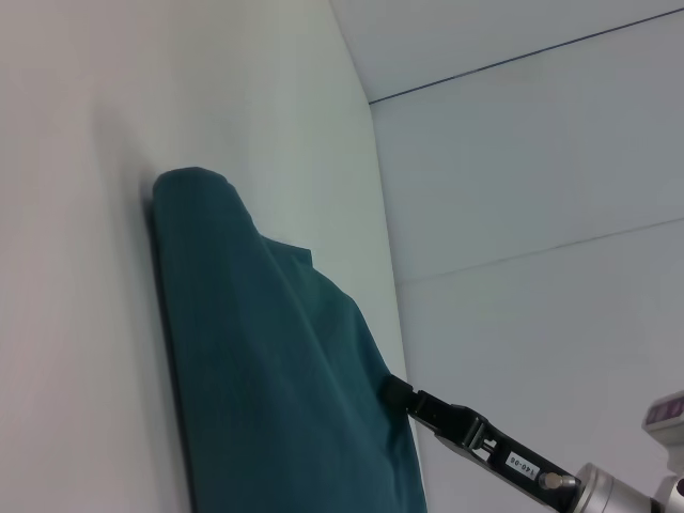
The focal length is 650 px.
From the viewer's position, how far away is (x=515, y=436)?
2.738 ft

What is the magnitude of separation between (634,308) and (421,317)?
0.282m

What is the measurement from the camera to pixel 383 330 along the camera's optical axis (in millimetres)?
826

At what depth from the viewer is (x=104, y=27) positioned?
1.012ft

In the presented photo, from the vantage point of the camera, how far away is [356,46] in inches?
41.81

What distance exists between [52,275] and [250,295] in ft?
0.278

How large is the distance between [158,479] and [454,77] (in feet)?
3.240

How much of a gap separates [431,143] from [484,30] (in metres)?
0.193

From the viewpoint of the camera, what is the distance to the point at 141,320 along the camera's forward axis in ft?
0.912

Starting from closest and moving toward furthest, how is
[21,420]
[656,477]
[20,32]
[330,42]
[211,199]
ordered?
[21,420], [20,32], [211,199], [656,477], [330,42]

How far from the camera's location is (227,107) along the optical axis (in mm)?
448

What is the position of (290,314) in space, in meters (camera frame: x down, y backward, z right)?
(0.025, -0.300, -0.021)

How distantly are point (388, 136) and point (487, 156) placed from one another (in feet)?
0.607

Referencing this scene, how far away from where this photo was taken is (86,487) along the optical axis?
0.221m

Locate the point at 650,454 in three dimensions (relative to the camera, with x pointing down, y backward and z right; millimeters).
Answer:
(226, -767, 368)

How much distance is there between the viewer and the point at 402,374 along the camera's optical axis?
885 mm

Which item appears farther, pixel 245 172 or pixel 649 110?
pixel 649 110

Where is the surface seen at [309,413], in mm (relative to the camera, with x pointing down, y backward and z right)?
(67, -287, -11)

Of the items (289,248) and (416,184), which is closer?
(289,248)

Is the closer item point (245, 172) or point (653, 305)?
point (245, 172)

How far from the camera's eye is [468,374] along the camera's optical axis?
35.22 inches

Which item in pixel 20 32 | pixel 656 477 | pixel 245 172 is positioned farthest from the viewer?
pixel 656 477

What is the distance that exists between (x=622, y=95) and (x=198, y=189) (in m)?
0.883
